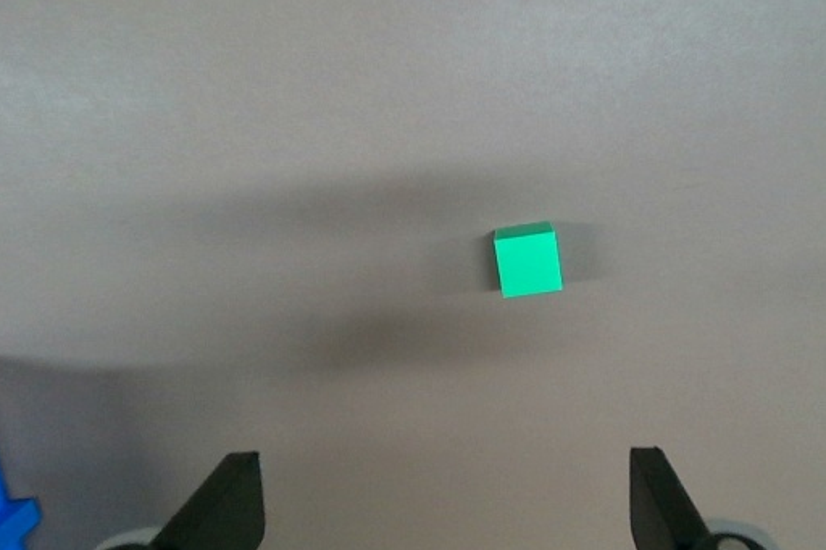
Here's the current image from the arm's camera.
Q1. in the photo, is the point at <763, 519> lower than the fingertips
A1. yes

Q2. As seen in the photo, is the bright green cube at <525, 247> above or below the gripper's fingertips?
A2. above

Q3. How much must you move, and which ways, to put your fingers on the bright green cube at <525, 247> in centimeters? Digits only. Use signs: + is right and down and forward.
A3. 3, -3, 20

